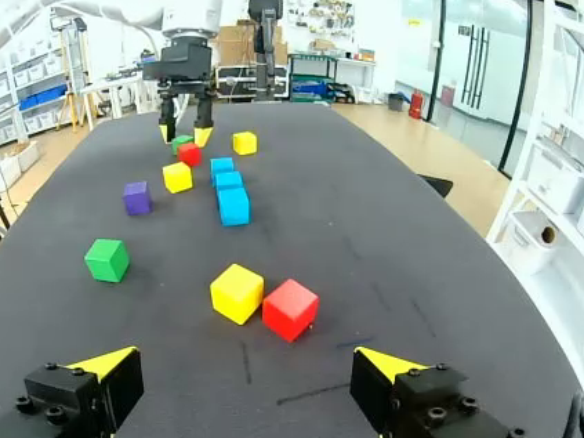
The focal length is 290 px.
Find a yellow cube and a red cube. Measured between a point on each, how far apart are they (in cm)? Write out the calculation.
Yellow cube: at (238, 290), depth ~ 21.6 cm
Red cube: at (290, 307), depth ~ 20.3 cm
Offset across the image ~ 3.9 cm
Depth offset = 21.6 - 20.3 = 1.3 cm
Distance = sqrt(offset across the image**2 + depth offset**2) = sqrt(3.9**2 + 1.3**2) = 4.1 cm
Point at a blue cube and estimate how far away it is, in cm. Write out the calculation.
Position in the image: (231, 198)
Edge pixels: (231, 188), (237, 224)
Size in the image = sqrt((237 - 231)**2 + (224 - 188)**2) = 36 px
True size ~ 4.2 cm
Depth = focal length * true size / size in the image = 290 * 4.2 / 36 = 33.8 cm
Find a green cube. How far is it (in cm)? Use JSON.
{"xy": [108, 256], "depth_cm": 24.3}
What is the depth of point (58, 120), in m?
3.401
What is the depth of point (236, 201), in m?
0.316
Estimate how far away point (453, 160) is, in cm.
265.4
